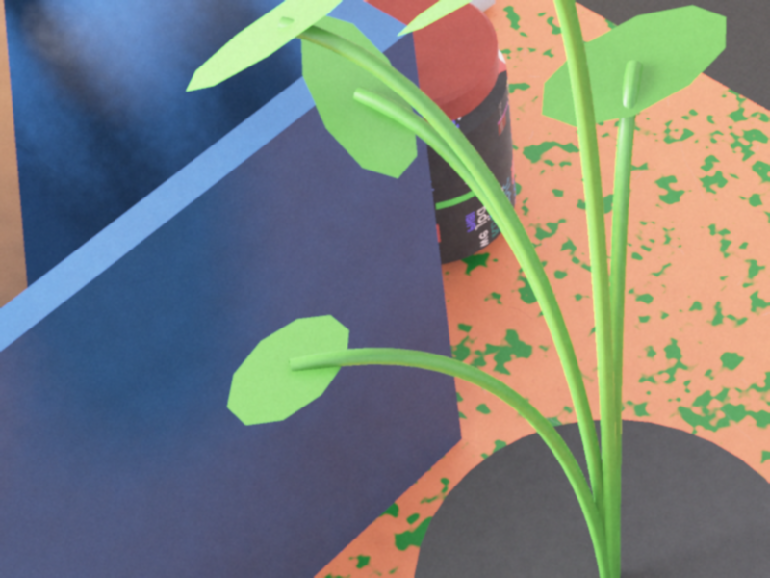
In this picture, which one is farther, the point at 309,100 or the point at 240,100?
the point at 240,100

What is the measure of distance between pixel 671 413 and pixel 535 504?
166 mm

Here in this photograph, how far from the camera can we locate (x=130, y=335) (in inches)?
20.60

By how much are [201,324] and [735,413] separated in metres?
0.26

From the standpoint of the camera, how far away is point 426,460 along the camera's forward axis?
0.70m

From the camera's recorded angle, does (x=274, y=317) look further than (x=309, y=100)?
Yes

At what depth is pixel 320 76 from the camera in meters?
0.44

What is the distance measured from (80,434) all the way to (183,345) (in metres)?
0.04

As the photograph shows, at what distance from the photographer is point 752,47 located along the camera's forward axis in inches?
81.60

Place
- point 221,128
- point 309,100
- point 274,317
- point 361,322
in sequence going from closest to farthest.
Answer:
point 309,100
point 274,317
point 361,322
point 221,128

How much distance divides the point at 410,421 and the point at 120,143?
181mm

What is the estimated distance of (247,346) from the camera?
0.57 m

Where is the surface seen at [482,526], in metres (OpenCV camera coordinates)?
(0.031, 0.075, 0.562)

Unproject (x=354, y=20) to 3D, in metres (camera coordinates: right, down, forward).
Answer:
(-0.009, -0.083, 0.555)

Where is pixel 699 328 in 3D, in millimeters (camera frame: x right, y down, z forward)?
(130, 16, 741)

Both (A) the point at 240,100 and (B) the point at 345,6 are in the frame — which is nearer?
(B) the point at 345,6

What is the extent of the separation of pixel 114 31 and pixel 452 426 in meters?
0.20

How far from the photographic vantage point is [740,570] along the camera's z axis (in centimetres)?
54.3

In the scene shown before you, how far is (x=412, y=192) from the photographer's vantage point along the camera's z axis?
0.60 meters

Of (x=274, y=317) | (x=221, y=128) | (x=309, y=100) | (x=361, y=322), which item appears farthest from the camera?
(x=221, y=128)

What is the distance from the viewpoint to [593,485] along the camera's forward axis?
504 millimetres

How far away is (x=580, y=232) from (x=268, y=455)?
0.23 m

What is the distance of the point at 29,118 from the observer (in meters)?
0.82
